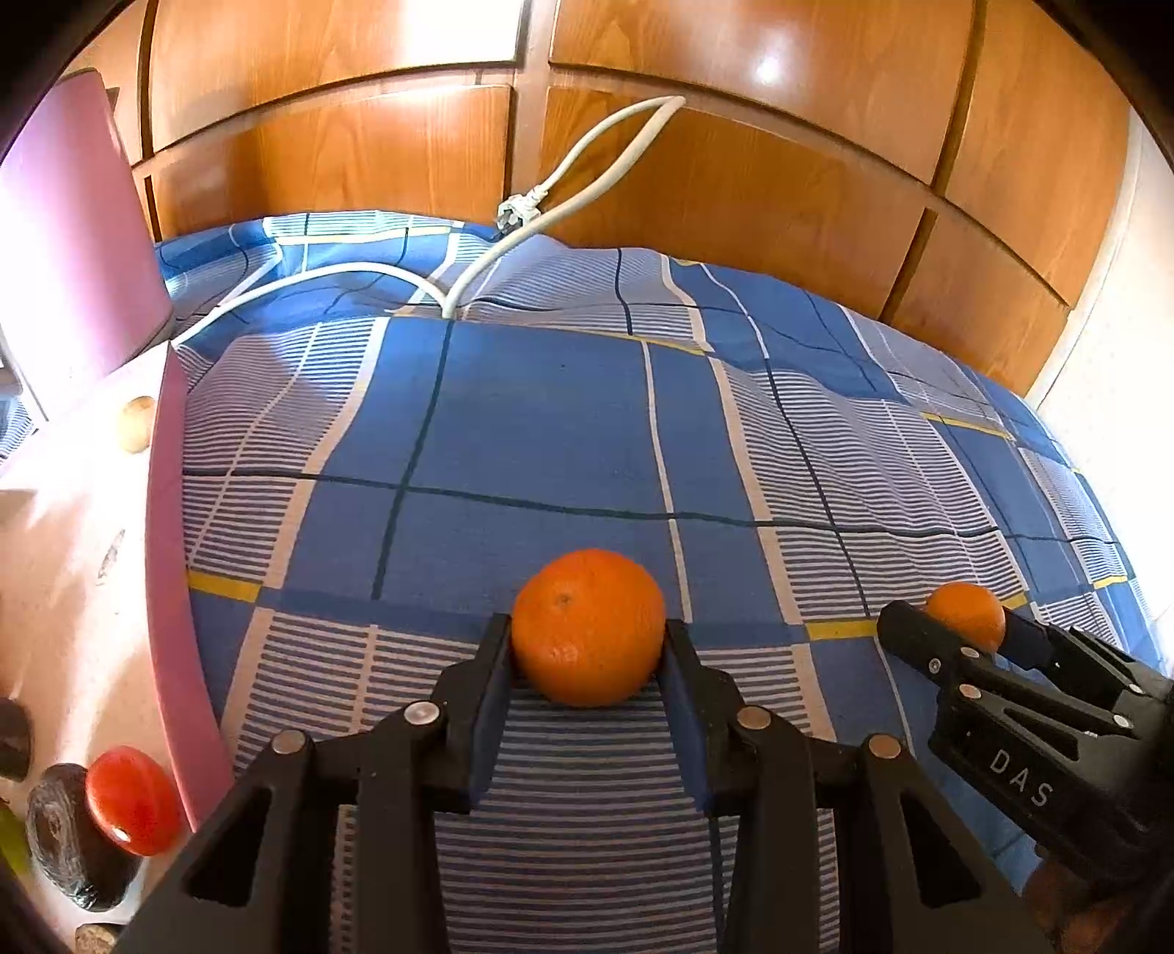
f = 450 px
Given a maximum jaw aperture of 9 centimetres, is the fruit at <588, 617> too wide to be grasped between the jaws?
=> nope
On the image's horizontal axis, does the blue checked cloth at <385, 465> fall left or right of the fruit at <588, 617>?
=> left
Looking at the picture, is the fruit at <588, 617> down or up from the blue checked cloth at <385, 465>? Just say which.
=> down
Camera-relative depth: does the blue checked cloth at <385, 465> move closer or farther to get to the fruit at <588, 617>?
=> closer
